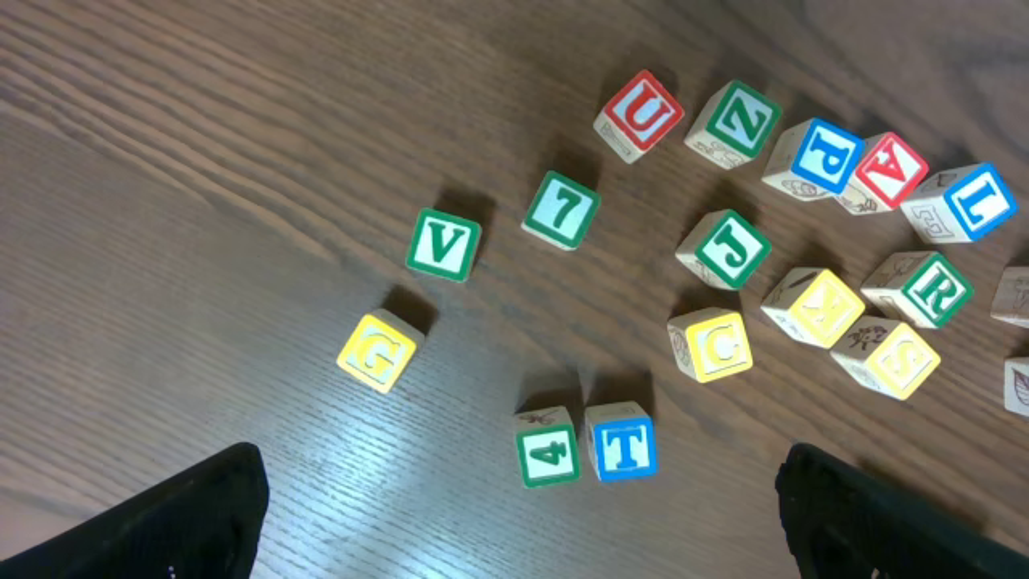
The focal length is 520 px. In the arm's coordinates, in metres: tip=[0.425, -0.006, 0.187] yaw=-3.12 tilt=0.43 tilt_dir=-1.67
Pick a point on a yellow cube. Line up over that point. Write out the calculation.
Yellow cube: at (383, 343)
Spot straight below the gripper: (496, 339)
Offset right in the image ≈ -0.056 m
Offset up in the image ≈ 0.001 m
Image right, in the arm's axes = (cos(yaw), sin(yaw)) = (cos(-3.12), sin(-3.12)) = (-1.000, -0.022)
Image up, in the arm's axes = (-sin(yaw), cos(yaw)) = (0.022, -1.000)
Move = offset right · image right + offset up · image up = -0.056 · (-1.000, -0.022) + 0.001 · (0.022, -1.000) = (0.056, 0.000) m
New position = tip + move = (0.425, -0.006) + (0.056, 0.000) = (0.481, -0.006) m
Length of the move = √(0.056² + 0.000²) = 0.056 m
Lined up to begin with (within 0.02 m)? 0.056 ≥ 0.02, so no
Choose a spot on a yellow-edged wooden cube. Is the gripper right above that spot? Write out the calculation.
Yellow-edged wooden cube: at (812, 304)
Spot straight below the gripper: (496, 339)
Offset right in the image ≈ 0.160 m
Offset up in the image ≈ 0.023 m
Image right, in the arm's axes = (cos(yaw), sin(yaw)) = (cos(-3.12), sin(-3.12)) = (-1.000, -0.022)
Image up, in the arm's axes = (-sin(yaw), cos(yaw)) = (0.022, -1.000)
Move = offset right · image right + offset up · image up = 0.160 · (-1.000, -0.022) + 0.023 · (0.022, -1.000) = (-0.159, -0.027) m
New position = tip + move = (0.425, -0.006) + (-0.159, -0.027) = (0.266, -0.033) m
Length of the move = √((-0.159)² + (-0.027)²) = 0.161 m
Lined up (within 0.02 m)? 0.161 ≥ 0.02, so no
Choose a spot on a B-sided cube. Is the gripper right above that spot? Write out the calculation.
B-sided cube: at (724, 250)
Spot straight below the gripper: (496, 339)
Offset right in the image ≈ 0.113 m
Offset up in the image ≈ 0.050 m
Image right, in the arm's axes = (cos(yaw), sin(yaw)) = (cos(-3.12), sin(-3.12)) = (-1.000, -0.022)
Image up, in the arm's axes = (-sin(yaw), cos(yaw)) = (0.022, -1.000)
Move = offset right · image right + offset up · image up = 0.113 · (-1.000, -0.022) + 0.050 · (0.022, -1.000) = (-0.112, -0.052) m
New position = tip + move = (0.425, -0.006) + (-0.112, -0.052) = (0.313, -0.058) m
Length of the move = √((-0.112)² + (-0.052)²) = 0.123 m
Lined up (within 0.02 m)? 0.123 ≥ 0.02, so no
